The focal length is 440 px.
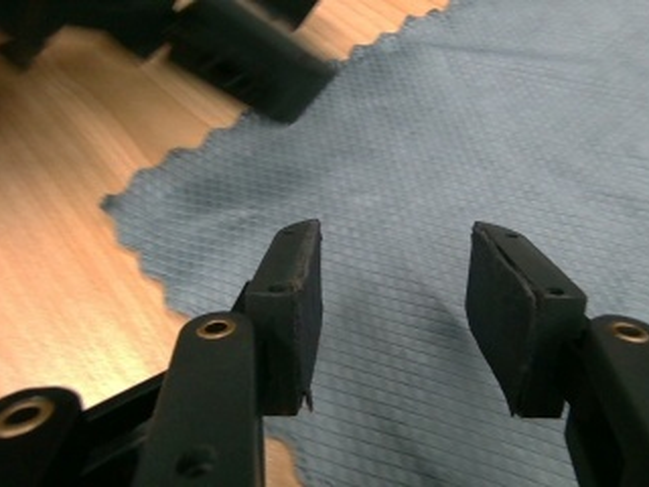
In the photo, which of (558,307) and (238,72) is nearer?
(558,307)

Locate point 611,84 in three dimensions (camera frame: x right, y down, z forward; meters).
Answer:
(0.109, -0.061, 0.159)

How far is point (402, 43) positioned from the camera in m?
0.176

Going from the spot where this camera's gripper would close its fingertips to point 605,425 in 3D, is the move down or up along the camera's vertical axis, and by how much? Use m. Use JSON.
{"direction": "down", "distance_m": 0.018}

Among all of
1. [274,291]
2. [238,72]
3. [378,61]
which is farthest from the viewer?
[378,61]

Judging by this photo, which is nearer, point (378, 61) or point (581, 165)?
point (581, 165)

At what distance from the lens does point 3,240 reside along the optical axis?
13.6 cm

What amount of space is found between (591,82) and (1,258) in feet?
0.677

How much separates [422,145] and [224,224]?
7.0 cm

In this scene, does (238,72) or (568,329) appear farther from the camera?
(238,72)

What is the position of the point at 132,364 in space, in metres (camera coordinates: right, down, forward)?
(-0.048, 0.030, 0.114)

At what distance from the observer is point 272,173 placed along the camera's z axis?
144mm

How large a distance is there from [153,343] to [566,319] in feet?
0.318

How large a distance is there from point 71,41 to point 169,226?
0.107m

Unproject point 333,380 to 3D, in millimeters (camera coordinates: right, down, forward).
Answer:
(2, 33, 108)

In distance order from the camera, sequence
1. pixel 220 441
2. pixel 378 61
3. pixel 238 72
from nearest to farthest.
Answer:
pixel 220 441
pixel 238 72
pixel 378 61

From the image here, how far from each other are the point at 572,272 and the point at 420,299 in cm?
4.4

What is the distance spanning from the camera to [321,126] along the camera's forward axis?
0.154m

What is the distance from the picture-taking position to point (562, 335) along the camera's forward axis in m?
0.065

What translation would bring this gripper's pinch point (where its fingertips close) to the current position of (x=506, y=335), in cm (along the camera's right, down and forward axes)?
(1.3, 1.0, -3.7)

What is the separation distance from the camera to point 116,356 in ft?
0.378

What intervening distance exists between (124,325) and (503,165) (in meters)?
0.122

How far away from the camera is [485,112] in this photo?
15.3cm

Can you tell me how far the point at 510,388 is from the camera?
72mm

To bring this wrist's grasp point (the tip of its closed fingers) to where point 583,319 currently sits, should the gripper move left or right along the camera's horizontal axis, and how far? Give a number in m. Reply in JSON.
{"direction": "right", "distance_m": 0.021}

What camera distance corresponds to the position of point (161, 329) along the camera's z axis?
0.118m

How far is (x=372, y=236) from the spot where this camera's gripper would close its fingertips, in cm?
2.0
